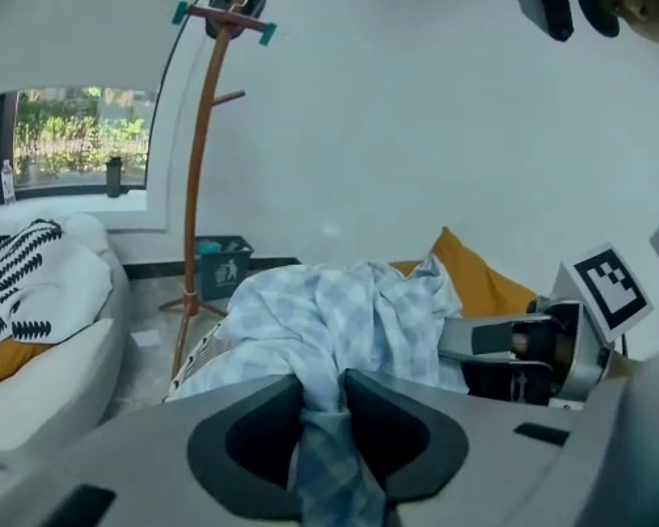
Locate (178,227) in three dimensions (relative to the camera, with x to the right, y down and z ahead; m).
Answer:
(-0.730, -0.184, 0.817)

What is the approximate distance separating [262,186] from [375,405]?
1067mm

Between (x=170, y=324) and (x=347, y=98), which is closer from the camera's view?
(x=170, y=324)

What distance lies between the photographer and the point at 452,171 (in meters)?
0.774

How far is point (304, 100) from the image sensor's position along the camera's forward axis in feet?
2.739

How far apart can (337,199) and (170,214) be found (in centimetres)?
87.2

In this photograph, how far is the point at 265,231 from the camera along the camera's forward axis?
110.1cm

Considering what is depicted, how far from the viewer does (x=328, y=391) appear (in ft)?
0.300

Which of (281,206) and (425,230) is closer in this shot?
(425,230)

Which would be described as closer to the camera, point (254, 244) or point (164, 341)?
point (164, 341)

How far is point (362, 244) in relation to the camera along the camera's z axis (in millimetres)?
1093

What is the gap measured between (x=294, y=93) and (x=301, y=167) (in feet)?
1.234

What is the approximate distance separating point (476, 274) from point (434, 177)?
0.509 m

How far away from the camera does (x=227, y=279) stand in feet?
2.901

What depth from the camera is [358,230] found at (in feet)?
3.576

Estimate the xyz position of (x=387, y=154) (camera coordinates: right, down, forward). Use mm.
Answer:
(299, -565, 944)

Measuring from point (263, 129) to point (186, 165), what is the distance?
1.290 feet

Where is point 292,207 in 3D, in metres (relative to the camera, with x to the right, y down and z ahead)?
(-0.210, -0.325, 1.119)

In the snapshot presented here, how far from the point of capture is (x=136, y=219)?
0.677m

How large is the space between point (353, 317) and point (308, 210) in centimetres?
114.8

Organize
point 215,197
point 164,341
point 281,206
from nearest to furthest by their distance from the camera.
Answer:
point 164,341 → point 215,197 → point 281,206

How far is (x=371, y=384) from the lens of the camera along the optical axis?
0.081 meters

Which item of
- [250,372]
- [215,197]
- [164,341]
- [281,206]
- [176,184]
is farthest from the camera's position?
[281,206]
